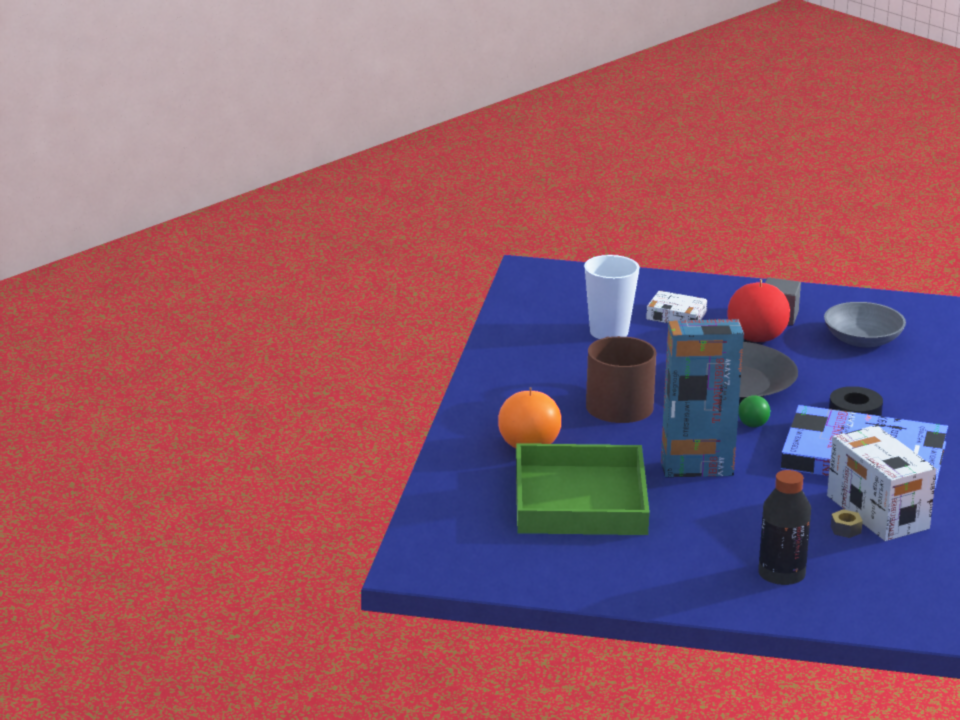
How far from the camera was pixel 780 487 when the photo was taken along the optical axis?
9.349 feet

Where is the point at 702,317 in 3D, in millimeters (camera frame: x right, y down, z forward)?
(301, -57, 3491)

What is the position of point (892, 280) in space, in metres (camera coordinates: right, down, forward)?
(0.878, -0.169, 5.501)

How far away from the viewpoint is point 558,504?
303.3 cm

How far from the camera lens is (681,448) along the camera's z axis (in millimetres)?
3083

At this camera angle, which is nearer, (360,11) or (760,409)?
(760,409)

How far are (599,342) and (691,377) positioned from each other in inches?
9.28

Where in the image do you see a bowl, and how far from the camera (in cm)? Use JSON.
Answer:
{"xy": [864, 323], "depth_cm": 346.9}

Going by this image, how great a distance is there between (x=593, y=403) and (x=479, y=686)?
1014 millimetres

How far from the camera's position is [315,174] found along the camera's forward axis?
596.4 cm

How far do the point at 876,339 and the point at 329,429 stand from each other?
5.567 ft

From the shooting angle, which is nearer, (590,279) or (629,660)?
(590,279)

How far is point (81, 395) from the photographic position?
4977 millimetres

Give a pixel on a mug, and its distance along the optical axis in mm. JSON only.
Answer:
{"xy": [620, 379], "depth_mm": 3194}

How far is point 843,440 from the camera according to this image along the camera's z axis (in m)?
3.020

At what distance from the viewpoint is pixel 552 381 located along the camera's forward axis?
3.318m

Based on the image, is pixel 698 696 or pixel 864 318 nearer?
pixel 864 318

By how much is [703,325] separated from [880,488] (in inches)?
11.09

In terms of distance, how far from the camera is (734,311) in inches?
133.85
